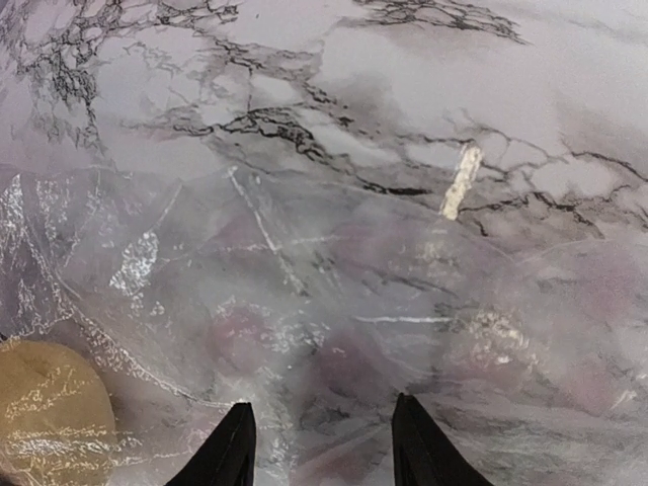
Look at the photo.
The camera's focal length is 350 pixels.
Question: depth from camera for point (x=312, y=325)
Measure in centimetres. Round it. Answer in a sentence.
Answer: In camera coordinates, point (x=312, y=325) has a depth of 11 centimetres.

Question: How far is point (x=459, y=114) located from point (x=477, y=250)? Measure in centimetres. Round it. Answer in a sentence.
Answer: Point (x=459, y=114) and point (x=477, y=250) are 5 centimetres apart.

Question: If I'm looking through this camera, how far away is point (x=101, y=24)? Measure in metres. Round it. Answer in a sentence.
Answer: From the viewpoint of this photo, point (x=101, y=24) is 0.16 metres away.

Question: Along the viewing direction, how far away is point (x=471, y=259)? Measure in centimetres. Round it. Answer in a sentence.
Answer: The camera is separated from point (x=471, y=259) by 10 centimetres.

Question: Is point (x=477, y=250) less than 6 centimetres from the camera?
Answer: No.

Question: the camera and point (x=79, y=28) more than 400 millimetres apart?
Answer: No.

